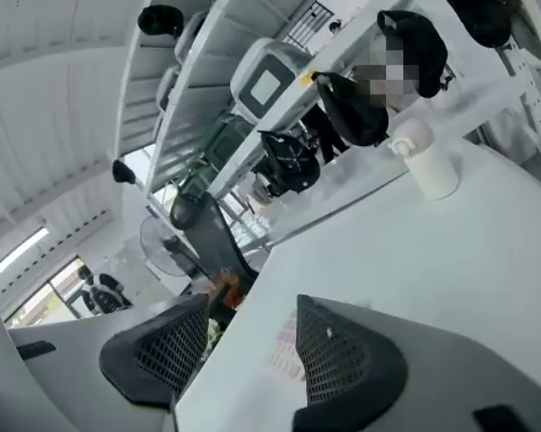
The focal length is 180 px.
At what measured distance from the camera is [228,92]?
41.71 inches

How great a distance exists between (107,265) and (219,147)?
3.895 meters

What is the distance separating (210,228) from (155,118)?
1140 millimetres

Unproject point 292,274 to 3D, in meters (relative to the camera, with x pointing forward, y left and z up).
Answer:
(0.464, -0.056, -0.147)

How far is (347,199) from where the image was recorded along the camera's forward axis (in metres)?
0.670

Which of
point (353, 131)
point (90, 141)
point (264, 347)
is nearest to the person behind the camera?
point (264, 347)

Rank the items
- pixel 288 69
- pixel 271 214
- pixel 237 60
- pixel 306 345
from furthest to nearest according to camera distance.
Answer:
pixel 271 214
pixel 237 60
pixel 288 69
pixel 306 345

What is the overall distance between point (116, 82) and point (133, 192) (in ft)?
10.296

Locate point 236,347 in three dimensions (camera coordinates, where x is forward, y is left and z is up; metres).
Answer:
(0.356, 0.066, -0.290)

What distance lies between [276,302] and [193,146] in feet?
4.429

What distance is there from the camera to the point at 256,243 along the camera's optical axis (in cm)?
101.0

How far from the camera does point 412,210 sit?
12.05 inches

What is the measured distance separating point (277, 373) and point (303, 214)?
0.635 meters

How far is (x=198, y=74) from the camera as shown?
0.669 m

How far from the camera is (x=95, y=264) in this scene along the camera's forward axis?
291.5cm

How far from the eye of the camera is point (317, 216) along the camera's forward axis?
0.763 metres

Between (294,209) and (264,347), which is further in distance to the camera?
(294,209)

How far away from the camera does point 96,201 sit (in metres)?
2.890

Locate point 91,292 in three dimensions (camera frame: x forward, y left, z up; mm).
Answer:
(1624, 2201, -1010)

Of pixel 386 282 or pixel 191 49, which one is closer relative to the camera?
pixel 386 282

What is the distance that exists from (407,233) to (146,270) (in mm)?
4336

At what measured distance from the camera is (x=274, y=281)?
495 millimetres

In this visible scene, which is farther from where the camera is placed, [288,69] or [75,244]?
[75,244]
